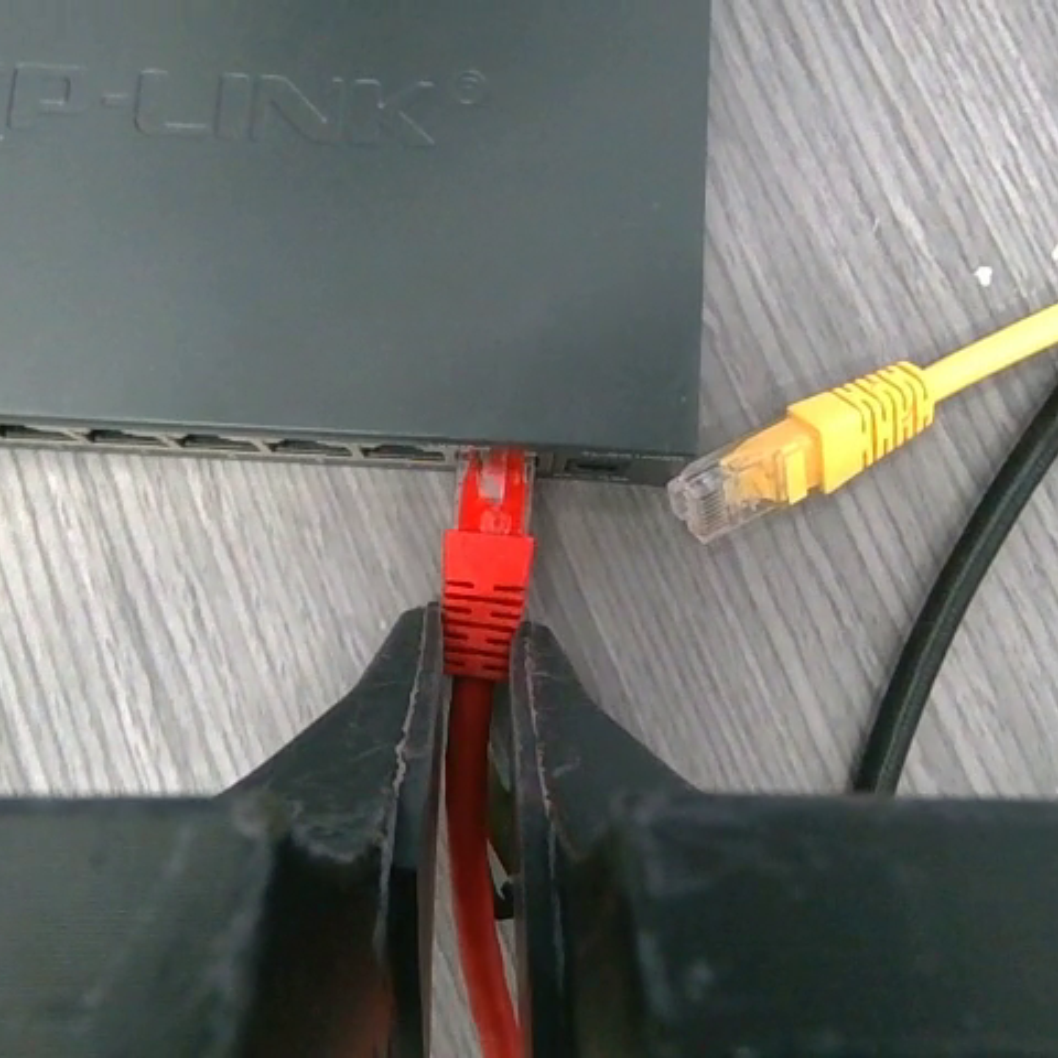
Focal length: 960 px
The real-world width of the yellow plug at 860,419 is close to 0.012 m.
The distance from the yellow plug at 860,419 to the black TP-LINK switch at 139,225 is 0.110 m.
The physical length of the yellow plug at 860,419 comes to roughly 0.044 m.
